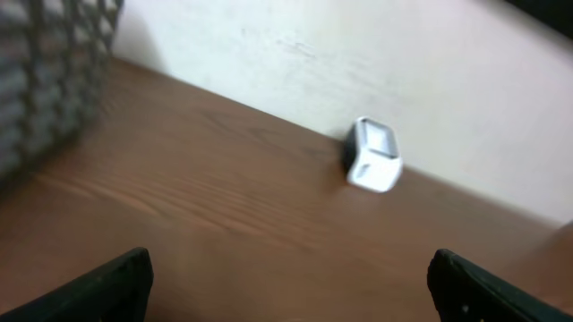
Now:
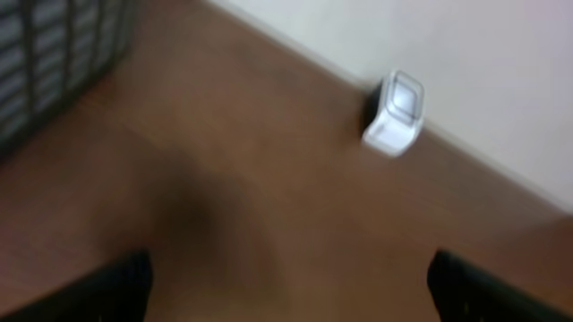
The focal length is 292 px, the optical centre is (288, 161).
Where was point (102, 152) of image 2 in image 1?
[67, 221]
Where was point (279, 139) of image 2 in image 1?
[266, 189]
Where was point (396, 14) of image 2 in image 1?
[350, 66]
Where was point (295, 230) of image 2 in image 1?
[303, 280]
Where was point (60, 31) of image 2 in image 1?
[20, 77]
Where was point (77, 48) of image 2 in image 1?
[39, 103]
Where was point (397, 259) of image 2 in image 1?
[422, 297]
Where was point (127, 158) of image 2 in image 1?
[98, 225]
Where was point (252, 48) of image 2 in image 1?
[223, 112]
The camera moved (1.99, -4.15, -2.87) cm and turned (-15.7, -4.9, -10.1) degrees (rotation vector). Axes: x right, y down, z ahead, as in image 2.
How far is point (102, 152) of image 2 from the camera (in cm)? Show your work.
Match in image 1: (67, 221)
Lens distortion: small
Without the rotation = (67, 221) rotated by (15.7, 4.9, 10.1) degrees = (104, 104)
Shift in y = 104 - 152 = -48 px
Pixels from centre = 104 - 161 = -57 px
Depth = (focal length * move down - pixels from centre * move ahead) / shift = (292 * (-4.15) - (-57) * (-2.87)) / (-48) = (-1211.8 - 163.59) / (-48) = -1375.39 / (-48) = 28.7 cm
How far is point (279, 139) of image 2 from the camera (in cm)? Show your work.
Match in image 1: (266, 189)
Lens distortion: small
Without the rotation = (266, 189) rotated by (15.7, 4.9, 10.1) degrees = (293, 107)
Shift in y = 107 - 139 = -32 px
Pixels from centre = 107 - 161 = -54 px
Depth = (focal length * move down - pixels from centre * move ahead) / shift = (292 * (-4.15) - (-54) * (-2.87)) / (-32) = (-1211.8 - 154.98) / (-32) = -1366.78 / (-32) = 42.7 cm
